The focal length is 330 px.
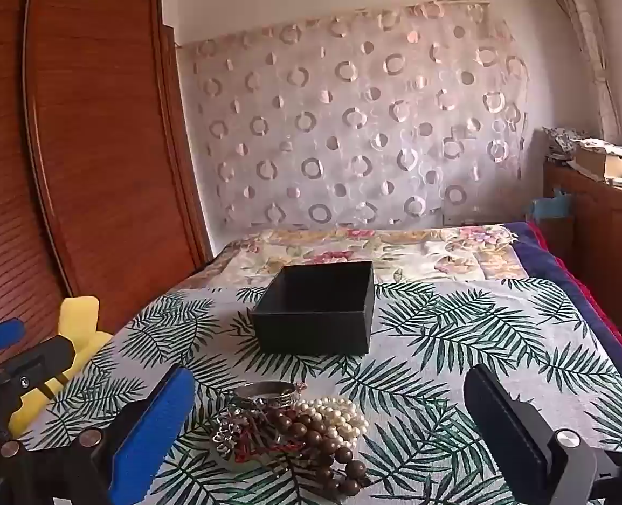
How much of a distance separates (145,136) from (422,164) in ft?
5.349

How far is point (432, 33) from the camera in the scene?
5.495 ft

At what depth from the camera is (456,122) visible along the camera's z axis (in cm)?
185.4

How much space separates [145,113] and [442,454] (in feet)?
4.726

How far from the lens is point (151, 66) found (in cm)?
115.7

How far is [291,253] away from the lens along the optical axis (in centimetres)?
146.7

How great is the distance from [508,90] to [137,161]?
211.3cm

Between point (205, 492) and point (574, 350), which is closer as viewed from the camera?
point (205, 492)

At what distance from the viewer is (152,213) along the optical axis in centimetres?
123.9

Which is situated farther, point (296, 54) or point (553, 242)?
point (296, 54)

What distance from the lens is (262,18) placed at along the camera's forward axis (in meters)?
1.881

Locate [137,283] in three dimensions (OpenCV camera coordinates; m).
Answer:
(-0.658, 0.106, 1.129)

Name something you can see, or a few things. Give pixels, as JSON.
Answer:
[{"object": "silver bangle", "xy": [269, 391]}]

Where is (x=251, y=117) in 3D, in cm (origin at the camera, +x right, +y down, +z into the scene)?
(-41.6, -94.2, 215.3)

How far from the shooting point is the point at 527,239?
1190 millimetres

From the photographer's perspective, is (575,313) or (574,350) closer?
(574,350)

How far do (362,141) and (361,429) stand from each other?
2033 millimetres

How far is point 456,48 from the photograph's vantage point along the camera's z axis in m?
1.668
